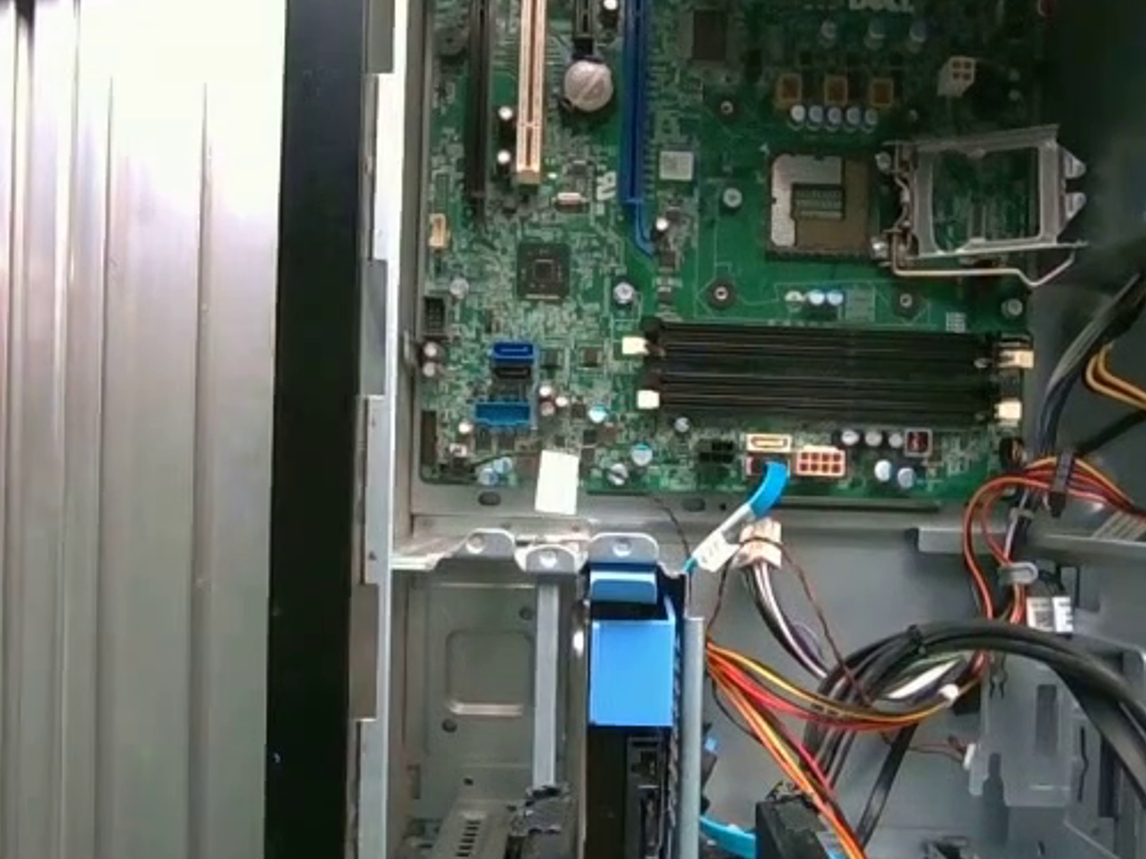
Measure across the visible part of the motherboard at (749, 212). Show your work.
Real size ≈ 24.8 cm
Edges: (426, 199), (1069, 225)
Size in the image = √((1069 − 426)² + (225 − 199)²) = 644 px
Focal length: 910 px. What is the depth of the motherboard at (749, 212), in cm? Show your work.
Depth = focal length × real size ÷ size in the image = 910 × 24.8 ÷ 644 = 35.0 cm
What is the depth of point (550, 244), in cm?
36.1
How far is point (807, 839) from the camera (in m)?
0.13
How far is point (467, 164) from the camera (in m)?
0.36
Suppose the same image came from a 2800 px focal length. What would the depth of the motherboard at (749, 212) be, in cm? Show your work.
Depth = focal length × real size ÷ size in the image = 2800 × 24.8 ÷ 644 = 107.8 cm
